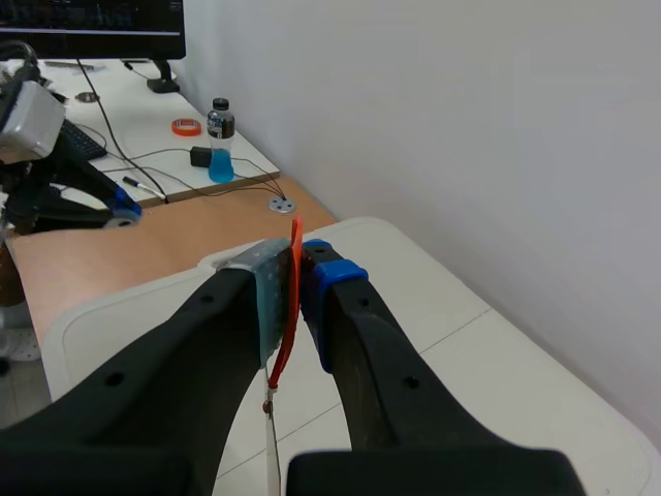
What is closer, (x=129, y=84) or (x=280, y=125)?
(x=280, y=125)

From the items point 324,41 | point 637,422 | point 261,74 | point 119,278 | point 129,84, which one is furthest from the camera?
point 129,84

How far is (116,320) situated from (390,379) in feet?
1.63

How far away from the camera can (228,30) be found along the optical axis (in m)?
1.22

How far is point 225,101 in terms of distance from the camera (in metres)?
1.00

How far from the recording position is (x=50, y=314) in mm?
714

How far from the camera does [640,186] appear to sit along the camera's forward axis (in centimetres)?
52.9

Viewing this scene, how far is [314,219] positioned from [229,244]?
0.777 feet

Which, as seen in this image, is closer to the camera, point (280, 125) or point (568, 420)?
point (568, 420)

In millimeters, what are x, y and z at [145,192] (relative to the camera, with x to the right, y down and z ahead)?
(-482, -133, 1011)

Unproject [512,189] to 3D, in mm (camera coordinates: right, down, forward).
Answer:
(293, -93, 671)

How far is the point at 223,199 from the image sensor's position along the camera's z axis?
3.491 feet

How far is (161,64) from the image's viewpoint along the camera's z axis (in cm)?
148.4

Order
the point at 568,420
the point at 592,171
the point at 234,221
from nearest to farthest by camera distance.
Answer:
the point at 568,420, the point at 592,171, the point at 234,221

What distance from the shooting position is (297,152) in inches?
44.53

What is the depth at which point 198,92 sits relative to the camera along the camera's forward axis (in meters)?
1.52

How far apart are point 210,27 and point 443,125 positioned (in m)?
0.97

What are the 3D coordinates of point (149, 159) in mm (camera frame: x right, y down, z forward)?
(-526, -241, 1127)

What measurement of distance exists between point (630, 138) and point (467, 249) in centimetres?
32.7

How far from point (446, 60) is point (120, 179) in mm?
836

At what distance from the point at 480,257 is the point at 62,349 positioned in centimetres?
66.3

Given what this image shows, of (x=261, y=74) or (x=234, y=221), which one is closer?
(x=234, y=221)

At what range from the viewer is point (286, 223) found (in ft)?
3.38
